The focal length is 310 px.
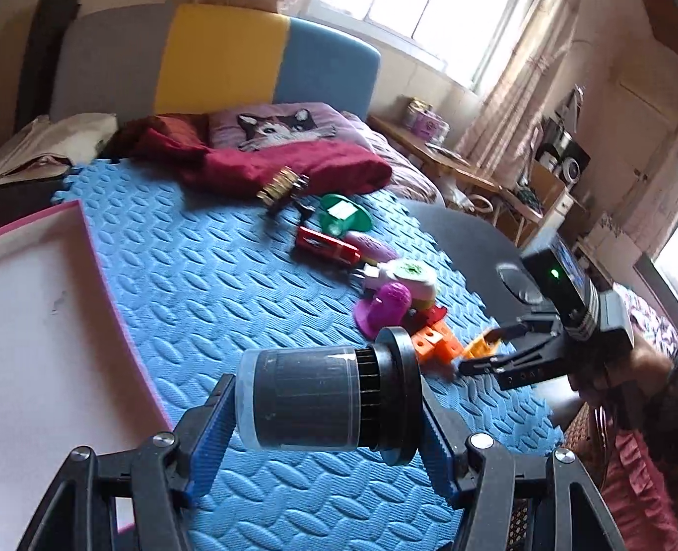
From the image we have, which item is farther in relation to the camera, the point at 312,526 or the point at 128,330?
the point at 128,330

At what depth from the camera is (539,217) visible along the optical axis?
5.549 feet

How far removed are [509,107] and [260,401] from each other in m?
1.952

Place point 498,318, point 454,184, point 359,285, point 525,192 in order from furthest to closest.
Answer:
1. point 525,192
2. point 454,184
3. point 498,318
4. point 359,285

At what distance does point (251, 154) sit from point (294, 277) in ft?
0.899

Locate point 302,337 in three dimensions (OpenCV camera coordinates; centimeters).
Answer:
(-3.1, 5.2, 25.2)

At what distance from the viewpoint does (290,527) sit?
135 millimetres

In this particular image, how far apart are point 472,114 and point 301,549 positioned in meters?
2.061

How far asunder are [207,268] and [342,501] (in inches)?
8.97

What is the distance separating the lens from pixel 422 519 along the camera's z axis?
6.38 inches

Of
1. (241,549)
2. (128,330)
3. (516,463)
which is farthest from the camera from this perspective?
(128,330)

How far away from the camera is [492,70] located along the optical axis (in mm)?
1398

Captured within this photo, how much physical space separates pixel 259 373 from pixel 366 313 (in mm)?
206

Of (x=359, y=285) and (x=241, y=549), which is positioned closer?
(x=241, y=549)

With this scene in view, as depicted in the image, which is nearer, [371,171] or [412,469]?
[412,469]

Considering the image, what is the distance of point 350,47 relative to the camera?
2.878 feet

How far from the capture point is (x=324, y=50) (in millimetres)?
848

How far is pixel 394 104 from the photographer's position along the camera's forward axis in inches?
54.54

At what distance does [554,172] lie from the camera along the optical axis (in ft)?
6.443

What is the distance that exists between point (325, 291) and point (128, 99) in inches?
35.54

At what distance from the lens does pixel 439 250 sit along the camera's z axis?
49.2 cm

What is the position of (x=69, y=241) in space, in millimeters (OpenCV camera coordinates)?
(-270, -41, 216)

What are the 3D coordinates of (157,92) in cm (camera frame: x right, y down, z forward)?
(-53.8, -57.6, 68.2)
